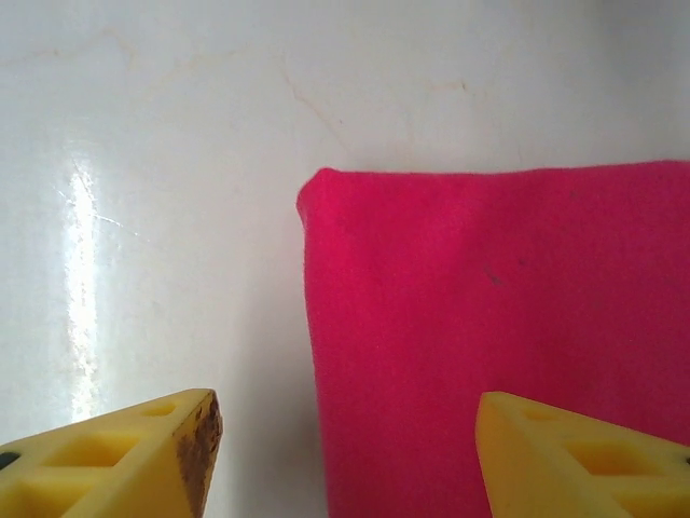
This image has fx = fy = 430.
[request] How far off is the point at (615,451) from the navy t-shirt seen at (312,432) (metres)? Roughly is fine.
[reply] I can't see the navy t-shirt here.
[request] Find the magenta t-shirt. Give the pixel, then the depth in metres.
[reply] (496,324), 0.12 meters
